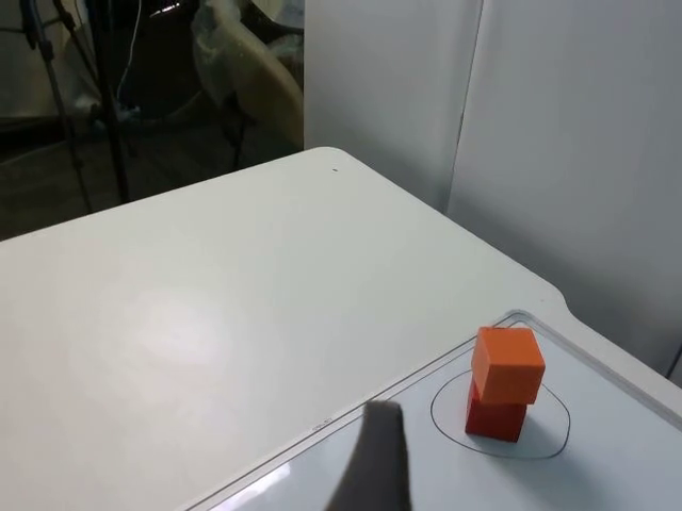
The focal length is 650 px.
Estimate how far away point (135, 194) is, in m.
2.437
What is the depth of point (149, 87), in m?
3.047
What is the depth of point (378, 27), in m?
0.992
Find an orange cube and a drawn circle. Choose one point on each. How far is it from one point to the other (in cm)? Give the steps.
Orange cube: pixel (507, 362), depth ≈ 56.2 cm
Drawn circle: pixel (546, 431), depth ≈ 63.4 cm
Difference in the image plane ≈ 9.4 cm
Depth difference = 63.4 − 56.2 = 7.2 cm
Total distance = √(difference in the image plane² + depth difference²) = √(9.4² + 7.2²) = 11.8 cm
